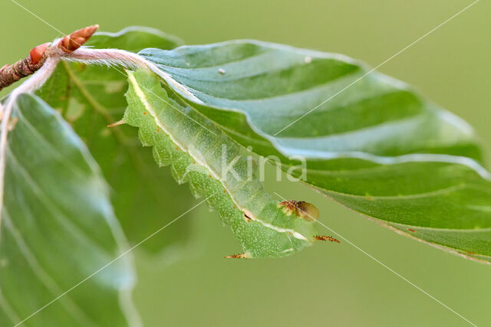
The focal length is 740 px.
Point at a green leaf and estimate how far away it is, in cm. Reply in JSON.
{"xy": [120, 143], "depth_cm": 10.3}
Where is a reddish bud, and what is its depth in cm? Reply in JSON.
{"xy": [77, 39], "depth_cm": 7.9}
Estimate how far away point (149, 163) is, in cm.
10.7
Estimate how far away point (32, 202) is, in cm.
7.6
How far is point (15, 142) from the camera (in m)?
0.08
